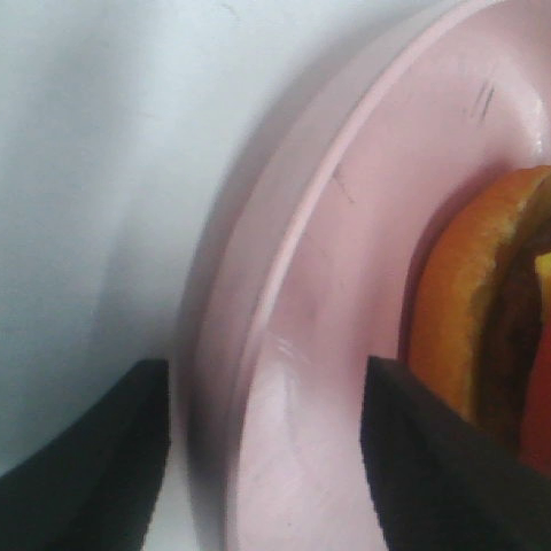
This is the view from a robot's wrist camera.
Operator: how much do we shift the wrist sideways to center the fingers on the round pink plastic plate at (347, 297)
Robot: Roughly 2.3 cm right.
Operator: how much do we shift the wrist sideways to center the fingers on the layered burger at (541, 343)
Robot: Roughly 6.9 cm right.
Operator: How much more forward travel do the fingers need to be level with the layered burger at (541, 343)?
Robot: 2.3 cm from the fingertips.
